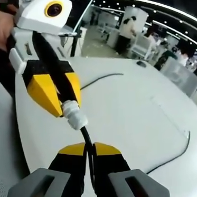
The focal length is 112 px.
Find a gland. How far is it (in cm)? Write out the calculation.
Pixel: (74, 115)
Edge pixels: (65, 101), (82, 126)
Size in the image = sqrt((82 - 65)^2 + (126 - 101)^2) = 30 px
Physical size ≈ 3.2 cm
Distance from the camera = focal length * physical size / size in the image = 112 * 3.2 / 30 = 11.9 cm
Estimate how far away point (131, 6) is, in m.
3.694
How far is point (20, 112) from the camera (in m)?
0.284
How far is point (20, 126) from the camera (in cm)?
25.0
